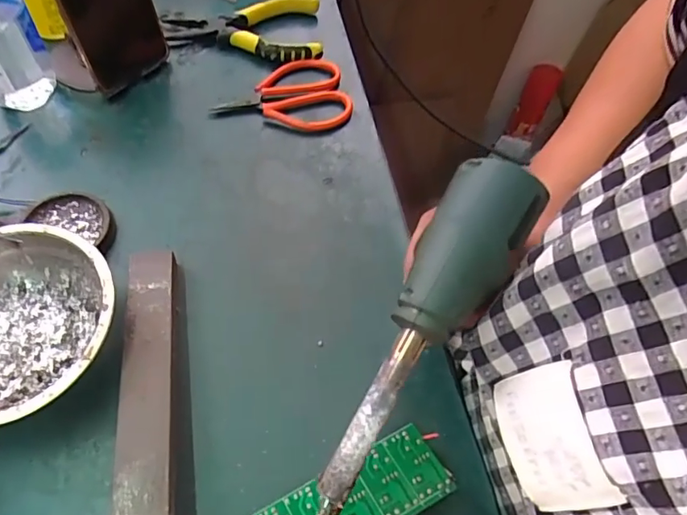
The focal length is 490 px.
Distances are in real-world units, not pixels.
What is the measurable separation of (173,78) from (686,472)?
0.437m

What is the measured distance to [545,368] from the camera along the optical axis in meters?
0.230

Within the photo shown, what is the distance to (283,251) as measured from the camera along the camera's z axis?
13.43 inches

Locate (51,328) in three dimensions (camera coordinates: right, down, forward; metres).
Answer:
(-0.185, 0.045, 0.283)

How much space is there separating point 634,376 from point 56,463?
0.942 ft

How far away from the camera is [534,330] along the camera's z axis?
9.22 inches

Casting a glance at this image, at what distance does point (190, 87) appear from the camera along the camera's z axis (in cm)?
42.4

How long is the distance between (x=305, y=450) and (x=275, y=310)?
0.296 feet

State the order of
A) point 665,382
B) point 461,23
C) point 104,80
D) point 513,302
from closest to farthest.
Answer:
1. point 665,382
2. point 513,302
3. point 104,80
4. point 461,23

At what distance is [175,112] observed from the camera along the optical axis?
0.408 m

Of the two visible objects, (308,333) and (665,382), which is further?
(308,333)

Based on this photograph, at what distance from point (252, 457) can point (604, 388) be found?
17.6 centimetres

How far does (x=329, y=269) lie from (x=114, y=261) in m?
0.150

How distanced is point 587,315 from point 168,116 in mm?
340

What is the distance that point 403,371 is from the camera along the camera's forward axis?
0.226 m

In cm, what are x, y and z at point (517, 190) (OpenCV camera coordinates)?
(7.5, -2.9, 23.8)

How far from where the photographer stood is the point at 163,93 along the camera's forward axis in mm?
420

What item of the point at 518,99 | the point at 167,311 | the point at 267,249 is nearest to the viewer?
the point at 167,311

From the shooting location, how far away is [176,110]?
16.07 inches

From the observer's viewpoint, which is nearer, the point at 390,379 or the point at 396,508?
the point at 390,379

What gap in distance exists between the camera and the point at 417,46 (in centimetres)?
84.6

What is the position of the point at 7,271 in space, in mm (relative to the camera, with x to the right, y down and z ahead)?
(-225, 9, 298)
